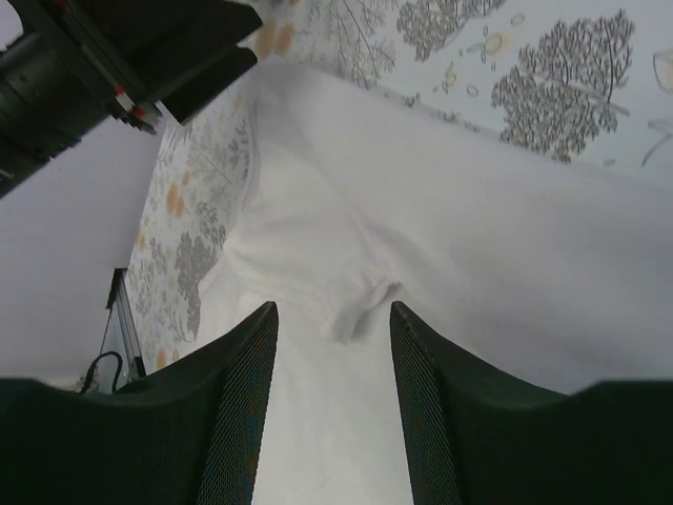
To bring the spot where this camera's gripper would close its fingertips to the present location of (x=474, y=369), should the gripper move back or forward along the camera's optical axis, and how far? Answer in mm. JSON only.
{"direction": "back", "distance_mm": 64}

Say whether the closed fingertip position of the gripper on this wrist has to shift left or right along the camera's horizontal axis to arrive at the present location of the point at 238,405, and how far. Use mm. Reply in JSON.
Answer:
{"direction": "left", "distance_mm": 20}

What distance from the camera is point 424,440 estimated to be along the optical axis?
0.09 metres

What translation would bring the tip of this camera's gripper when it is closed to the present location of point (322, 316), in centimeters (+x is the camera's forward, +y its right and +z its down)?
(12.9, -0.8, 2.0)

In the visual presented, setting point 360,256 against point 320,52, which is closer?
point 360,256

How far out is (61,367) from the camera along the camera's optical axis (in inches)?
31.64

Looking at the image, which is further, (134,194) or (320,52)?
(134,194)

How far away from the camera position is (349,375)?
0.25 meters

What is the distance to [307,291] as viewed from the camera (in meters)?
0.29

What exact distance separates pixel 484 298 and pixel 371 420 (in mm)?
100

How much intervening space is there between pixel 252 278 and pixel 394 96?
0.614 feet

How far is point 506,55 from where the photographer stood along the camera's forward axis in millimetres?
191

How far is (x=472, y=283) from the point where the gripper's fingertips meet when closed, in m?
0.08

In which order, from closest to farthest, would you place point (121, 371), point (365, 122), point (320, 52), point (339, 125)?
point (365, 122), point (339, 125), point (320, 52), point (121, 371)

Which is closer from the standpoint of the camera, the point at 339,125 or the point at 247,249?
the point at 339,125

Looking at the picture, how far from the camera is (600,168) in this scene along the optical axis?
6.14 inches

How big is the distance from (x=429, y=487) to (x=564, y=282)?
0.366 ft

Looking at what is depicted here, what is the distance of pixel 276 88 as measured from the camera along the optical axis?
359 mm

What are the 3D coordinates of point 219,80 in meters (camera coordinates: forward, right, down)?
(0.312, -0.089, -0.134)

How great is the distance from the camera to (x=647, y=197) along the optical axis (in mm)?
144

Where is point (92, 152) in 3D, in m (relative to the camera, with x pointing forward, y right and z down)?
(0.617, -0.369, -0.158)

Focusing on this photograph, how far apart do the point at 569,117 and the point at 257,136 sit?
0.885 ft

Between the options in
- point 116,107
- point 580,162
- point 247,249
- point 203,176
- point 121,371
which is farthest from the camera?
point 121,371

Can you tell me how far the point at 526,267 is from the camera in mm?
175

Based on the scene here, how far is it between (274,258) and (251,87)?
181 mm

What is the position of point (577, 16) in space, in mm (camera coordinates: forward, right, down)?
(168, 99, -99)

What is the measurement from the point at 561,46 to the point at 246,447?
19.2 centimetres
